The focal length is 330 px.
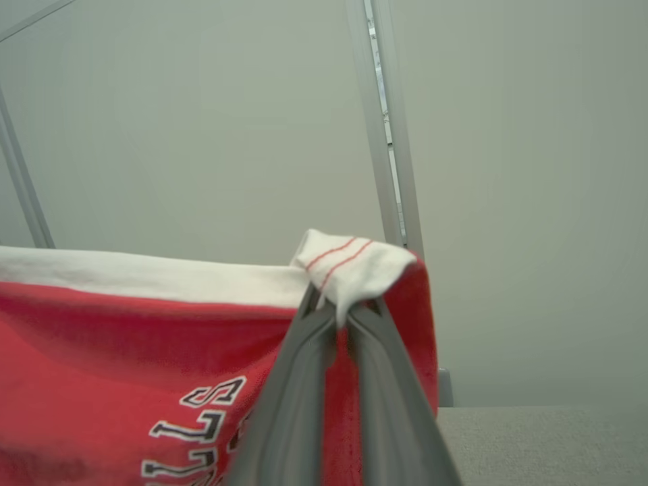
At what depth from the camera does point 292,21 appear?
26.58 inches

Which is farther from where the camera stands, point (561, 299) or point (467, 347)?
point (467, 347)

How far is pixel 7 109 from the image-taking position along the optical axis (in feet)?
3.066

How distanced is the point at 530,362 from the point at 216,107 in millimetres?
903

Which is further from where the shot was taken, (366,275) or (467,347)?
(467,347)

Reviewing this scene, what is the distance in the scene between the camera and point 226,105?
0.754 metres

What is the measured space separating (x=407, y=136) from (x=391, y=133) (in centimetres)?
3.2

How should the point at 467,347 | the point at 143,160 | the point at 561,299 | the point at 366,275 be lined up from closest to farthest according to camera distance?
the point at 366,275 < the point at 561,299 < the point at 467,347 < the point at 143,160

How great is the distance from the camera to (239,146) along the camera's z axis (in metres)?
0.768

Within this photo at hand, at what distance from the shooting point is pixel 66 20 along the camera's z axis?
2.666 ft

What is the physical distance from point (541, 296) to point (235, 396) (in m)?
0.742

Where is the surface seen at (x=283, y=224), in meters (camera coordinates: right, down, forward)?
(-0.094, -0.043, 0.784)

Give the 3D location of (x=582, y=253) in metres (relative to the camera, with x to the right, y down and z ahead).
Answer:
(0.511, 0.021, 0.636)

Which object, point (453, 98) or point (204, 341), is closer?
point (204, 341)

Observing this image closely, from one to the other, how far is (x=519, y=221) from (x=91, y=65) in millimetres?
1068

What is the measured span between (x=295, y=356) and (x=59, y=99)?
3.746 feet

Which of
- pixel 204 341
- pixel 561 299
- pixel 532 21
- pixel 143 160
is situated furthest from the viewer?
pixel 143 160

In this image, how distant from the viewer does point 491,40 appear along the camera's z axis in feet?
1.960

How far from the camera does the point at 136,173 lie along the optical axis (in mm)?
861

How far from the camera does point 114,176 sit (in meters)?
0.881

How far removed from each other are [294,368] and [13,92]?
129.2 centimetres

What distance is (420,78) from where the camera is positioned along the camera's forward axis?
2.118 feet

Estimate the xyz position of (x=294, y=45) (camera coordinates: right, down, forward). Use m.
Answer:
(-0.060, -0.409, 0.685)
